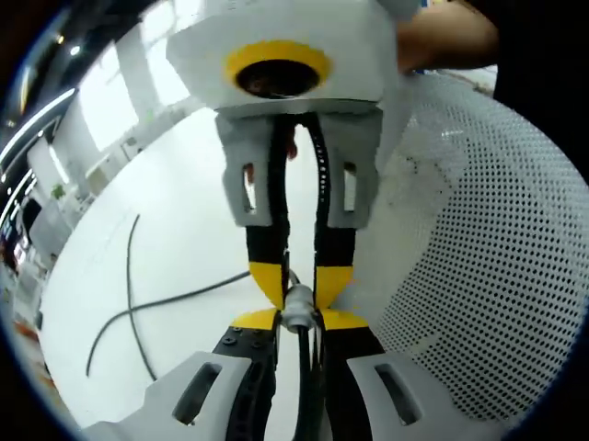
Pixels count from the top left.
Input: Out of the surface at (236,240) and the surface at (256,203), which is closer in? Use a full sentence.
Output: In the comparison between the surface at (236,240) and the surface at (256,203), the closer to the camera is the surface at (256,203).
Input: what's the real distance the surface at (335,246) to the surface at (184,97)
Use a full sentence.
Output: Measured in 3D, the distance from the surface at (335,246) to the surface at (184,97) is 288.5 centimeters.
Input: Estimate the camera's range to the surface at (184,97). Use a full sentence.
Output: From the viewpoint of this photo, the surface at (184,97) is 187.5 centimeters away.
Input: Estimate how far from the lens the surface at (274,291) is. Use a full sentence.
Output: In this image, the depth of the surface at (274,291) is roughly 11.4 centimeters.
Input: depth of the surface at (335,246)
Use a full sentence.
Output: In this image, the depth of the surface at (335,246) is roughly 9.9 centimeters.
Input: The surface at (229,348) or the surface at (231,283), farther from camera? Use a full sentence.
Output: In terms of distance to the camera, between the surface at (229,348) and the surface at (231,283) the larger belongs to the surface at (231,283).
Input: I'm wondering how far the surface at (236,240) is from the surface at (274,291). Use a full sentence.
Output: The surface at (236,240) lies at a distance from the surface at (274,291) of about 20.2 centimeters.
